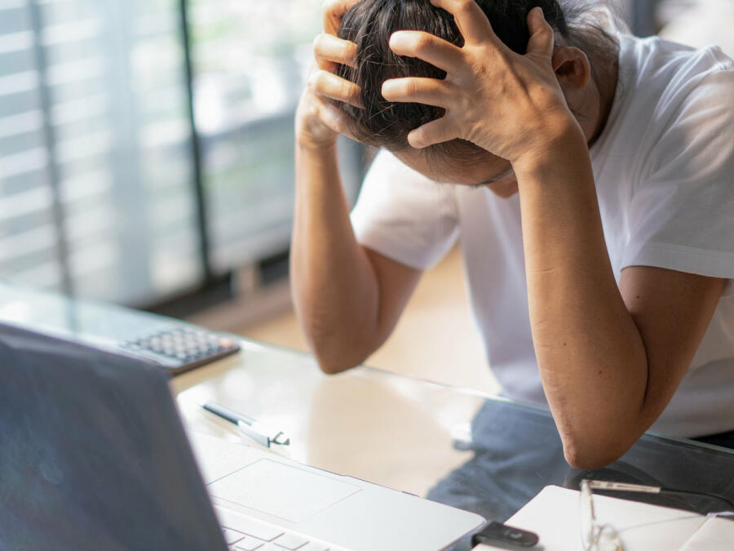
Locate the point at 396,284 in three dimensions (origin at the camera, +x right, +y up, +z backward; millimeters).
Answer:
(36, -11, -1177)

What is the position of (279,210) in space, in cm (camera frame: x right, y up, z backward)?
(-27, 20, -295)

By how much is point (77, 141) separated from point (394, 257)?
1.38 m

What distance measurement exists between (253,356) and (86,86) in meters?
1.43

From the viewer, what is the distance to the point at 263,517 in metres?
0.72

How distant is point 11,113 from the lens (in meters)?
2.16

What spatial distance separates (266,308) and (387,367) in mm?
533

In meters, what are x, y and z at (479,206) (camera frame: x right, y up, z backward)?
(0.13, 0.08, -1.12)

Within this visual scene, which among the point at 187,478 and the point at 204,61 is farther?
the point at 204,61

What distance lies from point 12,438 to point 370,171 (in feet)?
2.19

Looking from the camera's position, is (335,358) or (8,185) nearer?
(335,358)

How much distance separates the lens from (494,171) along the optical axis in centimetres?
85

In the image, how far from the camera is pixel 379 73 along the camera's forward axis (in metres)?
0.78

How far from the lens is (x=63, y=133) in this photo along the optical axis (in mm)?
2258

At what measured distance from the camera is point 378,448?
2.86ft

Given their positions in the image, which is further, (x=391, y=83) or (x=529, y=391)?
(x=529, y=391)

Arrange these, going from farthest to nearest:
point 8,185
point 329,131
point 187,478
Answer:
point 8,185 → point 329,131 → point 187,478

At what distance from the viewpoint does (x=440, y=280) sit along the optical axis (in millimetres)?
3106

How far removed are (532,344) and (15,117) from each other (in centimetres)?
153

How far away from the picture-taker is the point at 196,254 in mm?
2670

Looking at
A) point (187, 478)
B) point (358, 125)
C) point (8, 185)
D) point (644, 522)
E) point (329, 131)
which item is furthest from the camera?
point (8, 185)

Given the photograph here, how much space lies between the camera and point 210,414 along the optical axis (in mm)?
938

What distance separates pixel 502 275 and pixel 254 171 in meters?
1.80
